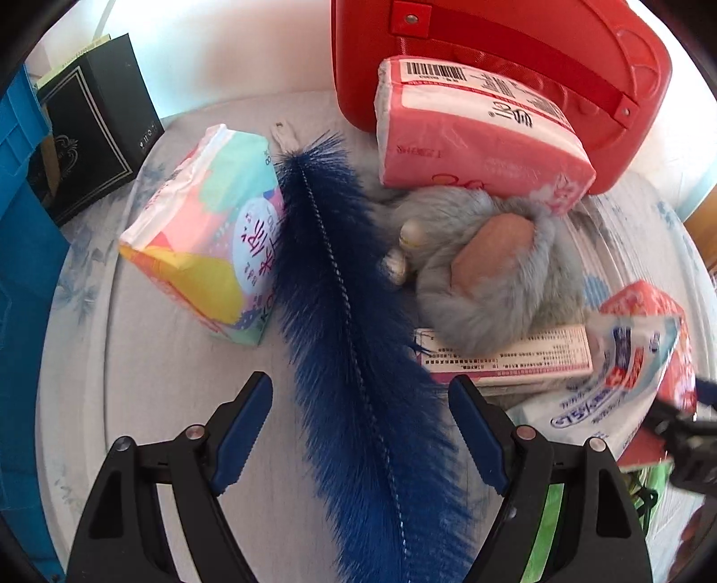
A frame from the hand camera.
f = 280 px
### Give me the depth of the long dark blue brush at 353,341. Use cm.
12

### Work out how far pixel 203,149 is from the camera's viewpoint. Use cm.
9

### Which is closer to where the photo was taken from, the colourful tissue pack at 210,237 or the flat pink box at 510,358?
colourful tissue pack

